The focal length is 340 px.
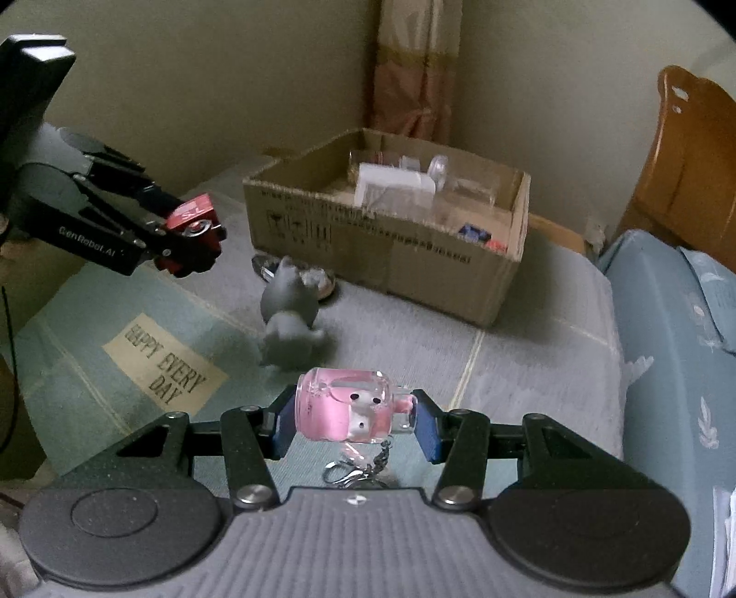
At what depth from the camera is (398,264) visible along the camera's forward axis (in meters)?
0.274

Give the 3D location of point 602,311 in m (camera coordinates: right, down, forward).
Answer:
(0.279, -0.006, 0.318)

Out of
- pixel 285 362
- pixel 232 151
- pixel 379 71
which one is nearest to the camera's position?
pixel 285 362

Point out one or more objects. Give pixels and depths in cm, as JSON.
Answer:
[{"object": "blanket", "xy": [529, 359], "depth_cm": 26.2}, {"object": "grey figurine", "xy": [290, 317], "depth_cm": 22.5}, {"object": "cardboard box", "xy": [390, 249], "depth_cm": 26.7}, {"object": "pink bottle keychain", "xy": [345, 409], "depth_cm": 11.9}]

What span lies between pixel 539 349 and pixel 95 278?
450 millimetres

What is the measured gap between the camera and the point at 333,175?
42.5cm

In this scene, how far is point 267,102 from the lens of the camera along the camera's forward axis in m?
0.562

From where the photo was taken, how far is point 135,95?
1.046ft

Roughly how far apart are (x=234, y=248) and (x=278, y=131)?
1.449 ft

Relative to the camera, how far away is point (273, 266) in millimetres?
307

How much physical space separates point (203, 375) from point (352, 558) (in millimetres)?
221

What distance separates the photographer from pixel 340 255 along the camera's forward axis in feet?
0.961

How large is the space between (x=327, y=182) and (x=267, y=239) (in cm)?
15.0

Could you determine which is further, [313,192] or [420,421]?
[313,192]

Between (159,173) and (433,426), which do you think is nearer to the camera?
(433,426)

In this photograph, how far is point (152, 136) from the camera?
1.257 feet

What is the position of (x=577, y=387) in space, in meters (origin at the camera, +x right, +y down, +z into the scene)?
(0.186, 0.060, 0.243)

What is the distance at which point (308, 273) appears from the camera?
0.299 meters
